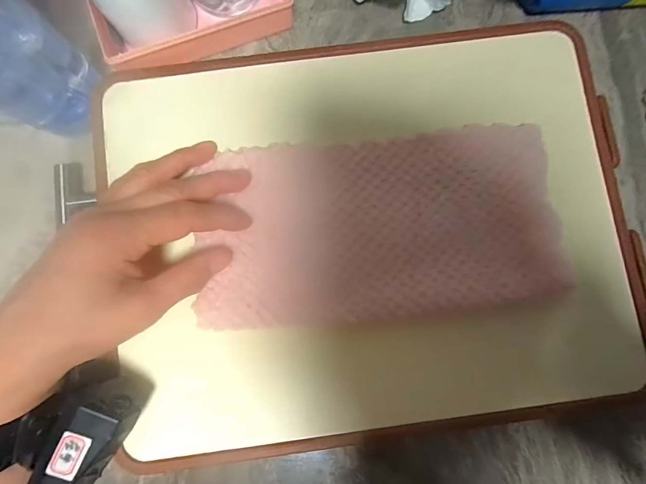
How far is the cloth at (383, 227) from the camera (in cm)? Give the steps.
Opposite edges: (198, 244), (554, 210)
Actual span ≈ 22.9 cm
Apparent span = √((554 - 198)² + (244 - 210)²) = 358 px
Focal length ≈ 320 px
Distance from the camera = focal length × actual span / apparent span = 320 × 22.9 / 358 = 20.5 cm
